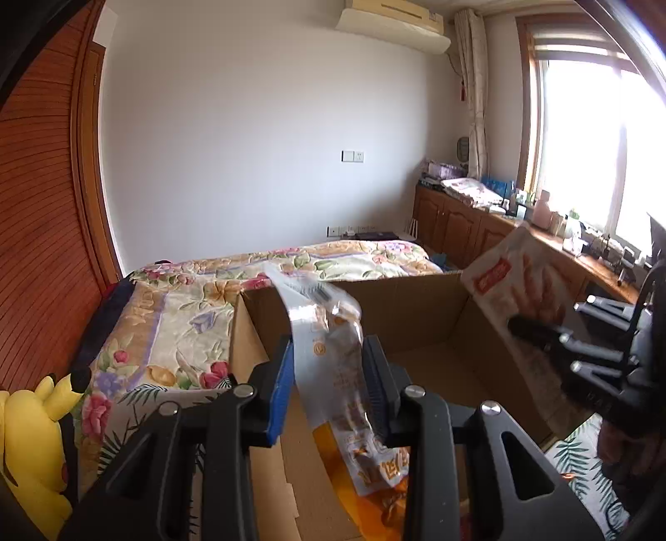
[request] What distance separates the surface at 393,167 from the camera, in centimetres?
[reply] 184.8 cm.
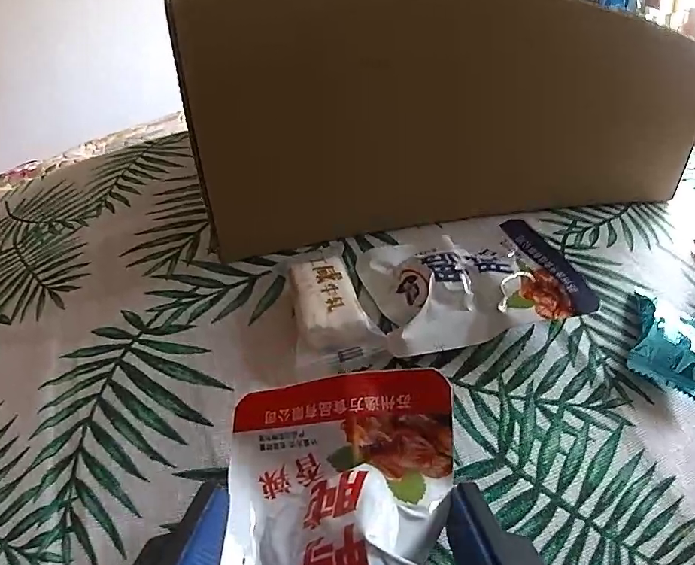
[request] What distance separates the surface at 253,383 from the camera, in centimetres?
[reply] 15.3 cm.
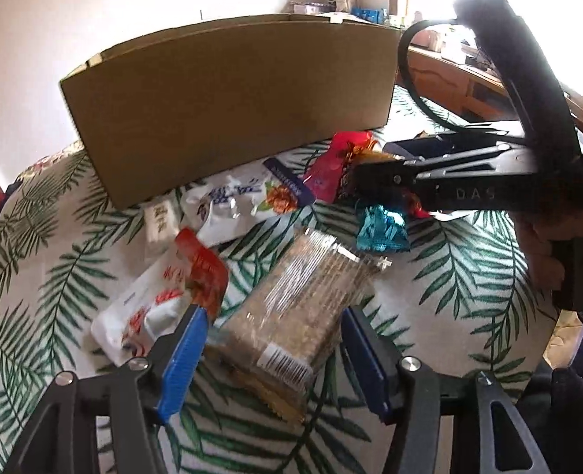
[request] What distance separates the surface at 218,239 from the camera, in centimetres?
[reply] 16.5 cm.
